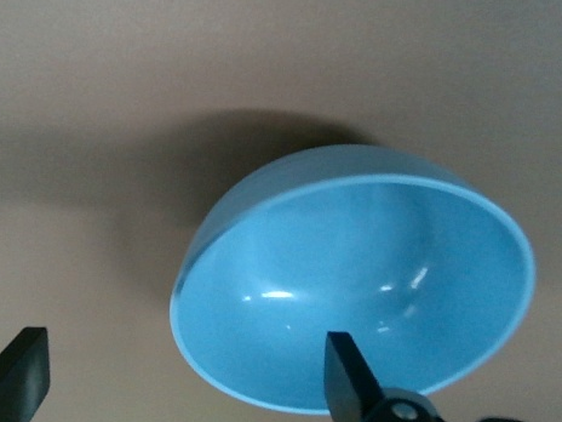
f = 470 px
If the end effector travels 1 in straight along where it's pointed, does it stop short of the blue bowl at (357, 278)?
Yes
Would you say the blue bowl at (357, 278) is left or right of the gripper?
right
